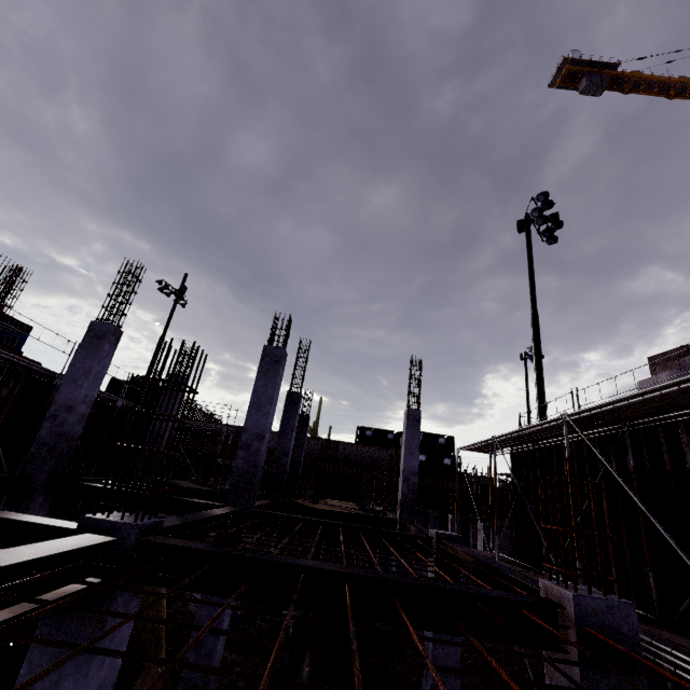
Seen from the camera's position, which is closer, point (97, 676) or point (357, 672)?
point (357, 672)

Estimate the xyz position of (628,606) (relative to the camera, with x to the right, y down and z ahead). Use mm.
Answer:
(2764, 2553, 3369)

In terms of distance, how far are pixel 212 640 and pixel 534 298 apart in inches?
647

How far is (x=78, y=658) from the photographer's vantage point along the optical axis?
10.2 ft

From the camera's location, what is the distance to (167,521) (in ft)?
16.1

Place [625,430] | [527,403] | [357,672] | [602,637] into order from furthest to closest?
1. [527,403]
2. [625,430]
3. [602,637]
4. [357,672]

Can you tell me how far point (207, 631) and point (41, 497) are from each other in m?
9.05

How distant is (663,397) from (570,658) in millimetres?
5370

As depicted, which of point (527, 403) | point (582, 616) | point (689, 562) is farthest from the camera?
point (527, 403)

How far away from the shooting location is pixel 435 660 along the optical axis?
7.13m

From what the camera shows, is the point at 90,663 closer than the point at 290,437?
Yes

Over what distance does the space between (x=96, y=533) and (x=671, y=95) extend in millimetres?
65925

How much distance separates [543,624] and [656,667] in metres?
0.81

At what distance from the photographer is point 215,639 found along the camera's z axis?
7168 millimetres

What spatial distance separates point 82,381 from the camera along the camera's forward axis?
9156 millimetres

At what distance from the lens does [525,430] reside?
417 inches

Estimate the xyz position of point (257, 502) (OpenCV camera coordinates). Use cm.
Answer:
(-264, 475, 1038)

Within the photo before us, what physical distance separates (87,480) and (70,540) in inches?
352

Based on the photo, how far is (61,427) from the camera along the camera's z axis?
8.70m

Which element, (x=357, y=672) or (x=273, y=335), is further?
(x=273, y=335)

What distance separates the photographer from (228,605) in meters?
2.50

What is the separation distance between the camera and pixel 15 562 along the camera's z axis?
2.38m

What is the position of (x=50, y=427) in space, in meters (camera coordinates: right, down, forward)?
(-7.43, 2.08, 8.69)
